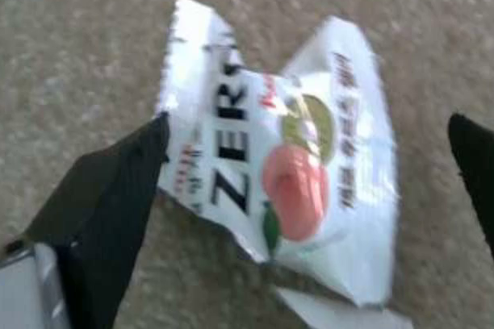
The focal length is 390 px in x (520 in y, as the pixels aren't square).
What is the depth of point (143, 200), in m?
0.11
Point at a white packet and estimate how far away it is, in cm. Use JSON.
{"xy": [304, 134], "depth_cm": 11.4}
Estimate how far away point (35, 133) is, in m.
0.14
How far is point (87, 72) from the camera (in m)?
0.15
